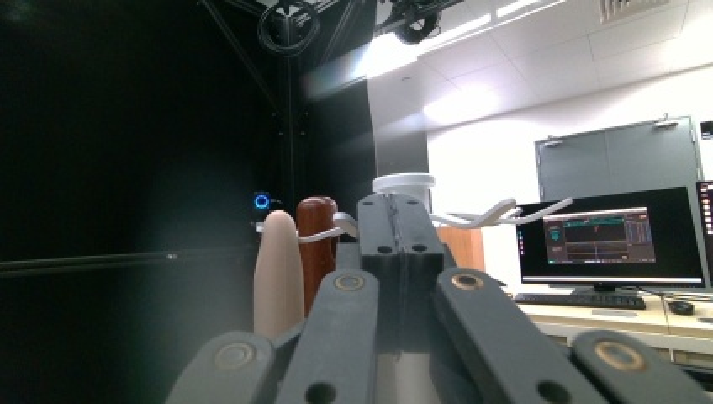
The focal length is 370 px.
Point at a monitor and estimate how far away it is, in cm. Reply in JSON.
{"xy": [614, 241], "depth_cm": 138.3}
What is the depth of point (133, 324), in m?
1.110
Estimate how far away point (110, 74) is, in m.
1.101
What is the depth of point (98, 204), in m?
1.060
